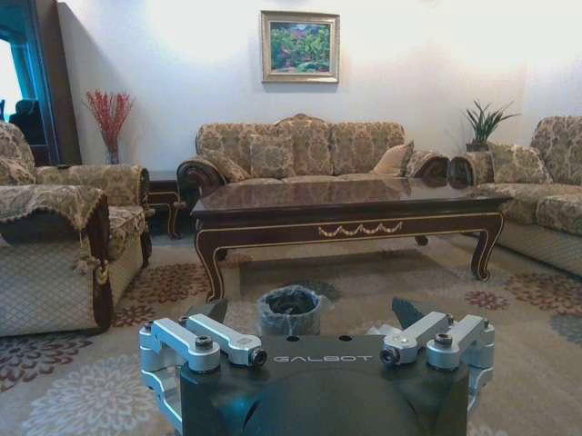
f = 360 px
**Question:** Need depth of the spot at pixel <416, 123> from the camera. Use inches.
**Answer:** about 156.0 in

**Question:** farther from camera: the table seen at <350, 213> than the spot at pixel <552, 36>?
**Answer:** no

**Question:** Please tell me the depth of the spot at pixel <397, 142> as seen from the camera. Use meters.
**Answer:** about 3.623 m

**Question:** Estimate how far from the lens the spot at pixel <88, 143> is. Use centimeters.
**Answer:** about 346.8 cm

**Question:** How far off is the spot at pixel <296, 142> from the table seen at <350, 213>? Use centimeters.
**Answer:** about 182.5 cm

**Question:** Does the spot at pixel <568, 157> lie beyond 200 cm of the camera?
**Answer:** yes

